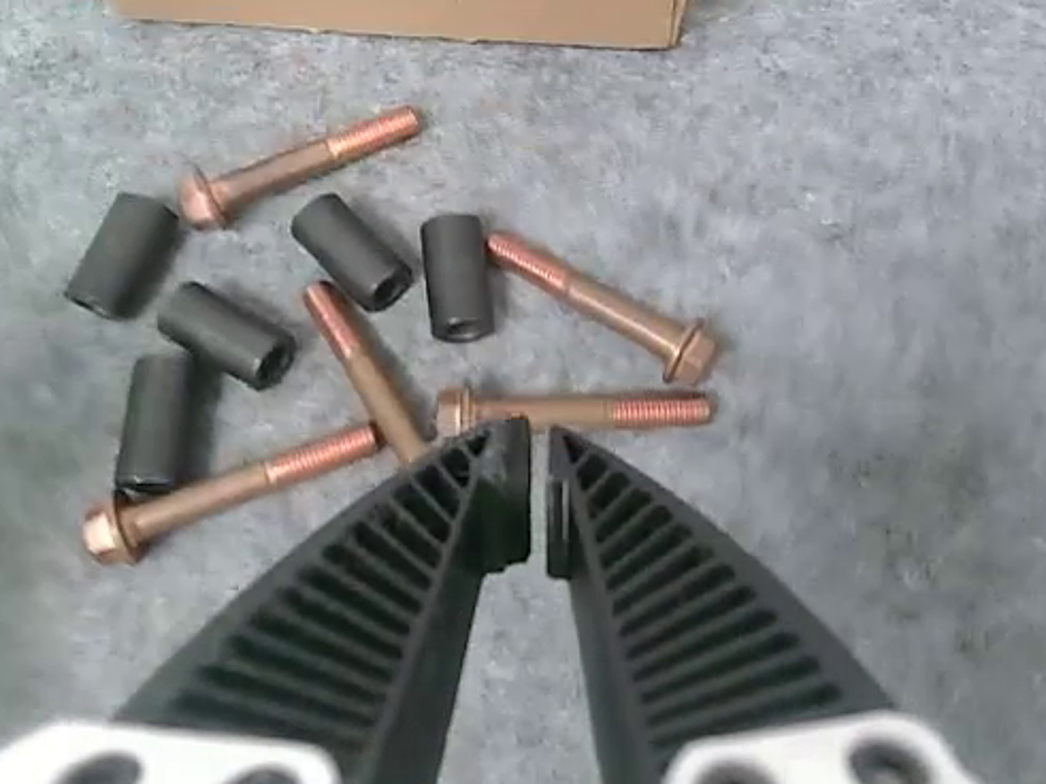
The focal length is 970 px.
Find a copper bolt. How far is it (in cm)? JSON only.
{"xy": [207, 203], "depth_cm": 27.4}
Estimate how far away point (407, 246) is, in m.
0.286
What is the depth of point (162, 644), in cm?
24.3
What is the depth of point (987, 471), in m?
0.262
